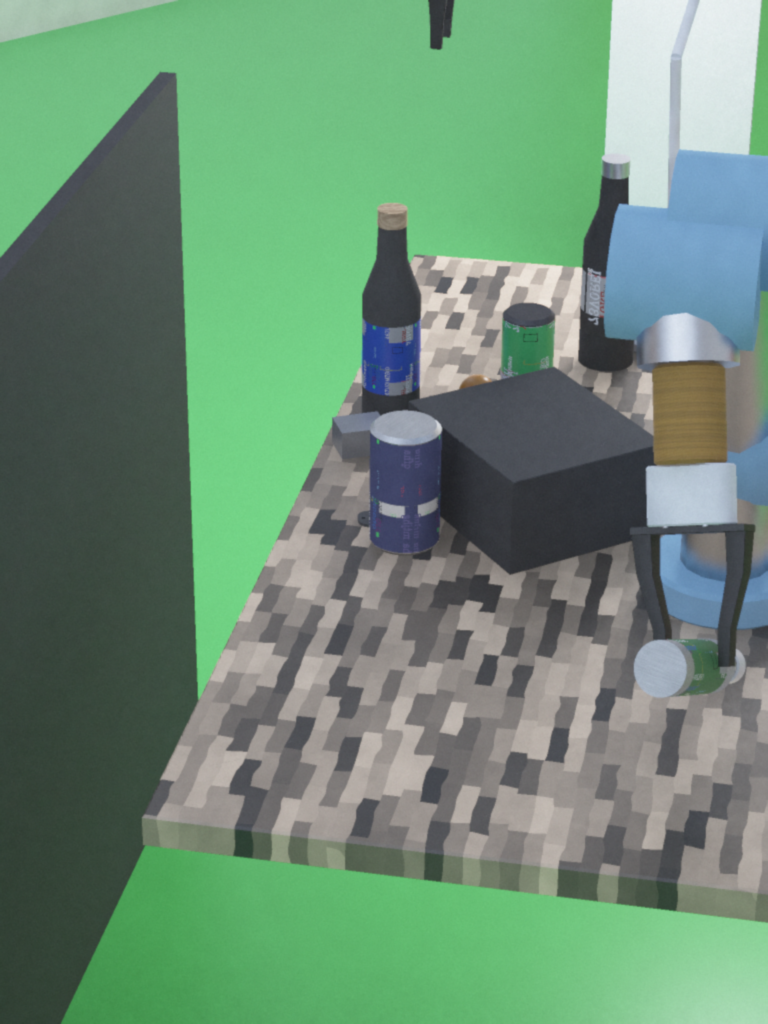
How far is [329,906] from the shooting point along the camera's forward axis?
9.941 feet

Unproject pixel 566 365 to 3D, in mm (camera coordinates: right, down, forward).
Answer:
(197, -158, 2690)

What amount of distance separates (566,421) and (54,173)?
304.7 centimetres

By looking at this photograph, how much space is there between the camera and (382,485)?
229.0cm

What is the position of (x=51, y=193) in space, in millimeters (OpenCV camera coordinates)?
(-682, -653, 5109)

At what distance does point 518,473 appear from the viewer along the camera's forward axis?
7.414 ft

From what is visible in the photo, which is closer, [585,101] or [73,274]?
[73,274]

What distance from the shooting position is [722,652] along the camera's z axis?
194.5 centimetres

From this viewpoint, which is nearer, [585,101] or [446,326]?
[446,326]

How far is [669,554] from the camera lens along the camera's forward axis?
225.6 cm

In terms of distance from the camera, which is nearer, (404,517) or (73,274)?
(404,517)

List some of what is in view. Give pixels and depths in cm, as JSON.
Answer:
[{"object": "block", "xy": [353, 434], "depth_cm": 248.3}, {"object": "box", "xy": [539, 468], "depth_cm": 226.9}]

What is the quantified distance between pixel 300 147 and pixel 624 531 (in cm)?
314.9

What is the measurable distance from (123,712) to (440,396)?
2.506 feet

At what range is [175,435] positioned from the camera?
308.5 centimetres

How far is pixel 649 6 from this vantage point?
13.659ft

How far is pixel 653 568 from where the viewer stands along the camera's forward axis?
1.978m

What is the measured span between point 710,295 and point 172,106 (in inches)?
45.57
